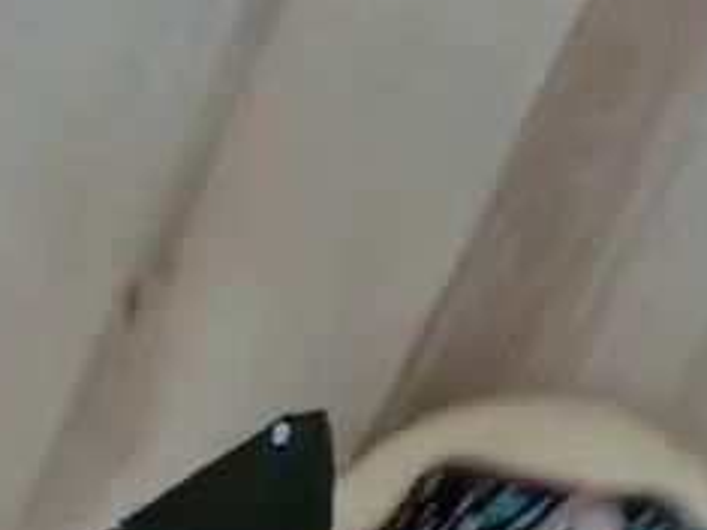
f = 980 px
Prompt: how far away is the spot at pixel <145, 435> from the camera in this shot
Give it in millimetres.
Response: 167 mm.

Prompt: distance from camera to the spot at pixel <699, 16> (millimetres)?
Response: 151 mm.

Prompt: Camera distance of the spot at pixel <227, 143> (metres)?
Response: 0.155 m.

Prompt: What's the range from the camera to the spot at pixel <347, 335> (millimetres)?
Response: 164 mm.

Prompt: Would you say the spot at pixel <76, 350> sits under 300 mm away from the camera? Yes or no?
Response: Yes.

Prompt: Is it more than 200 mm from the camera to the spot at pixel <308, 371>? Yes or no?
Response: No.

